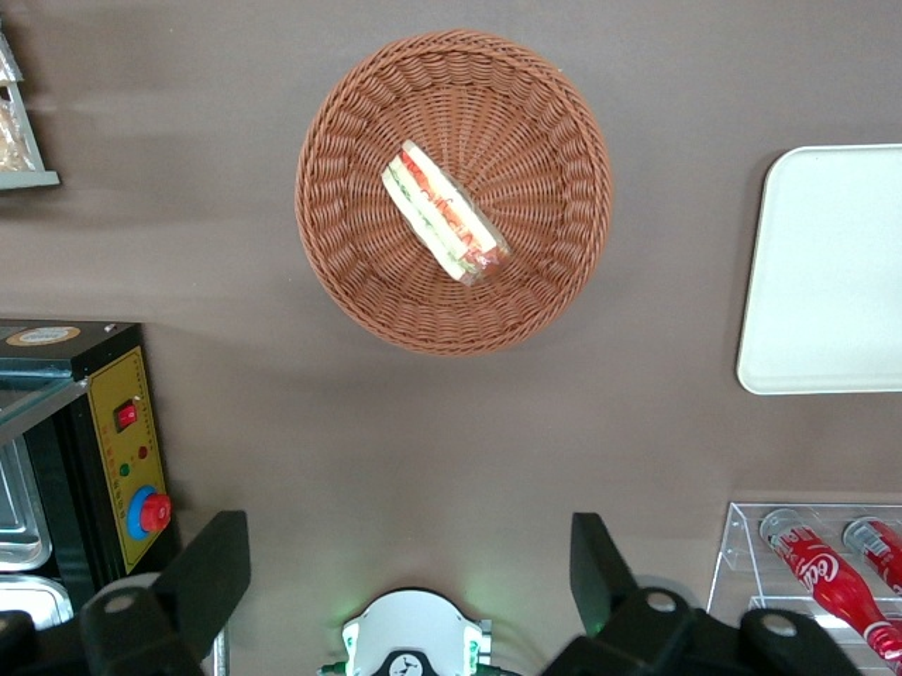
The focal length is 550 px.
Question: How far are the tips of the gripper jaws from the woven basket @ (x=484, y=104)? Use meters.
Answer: 0.449

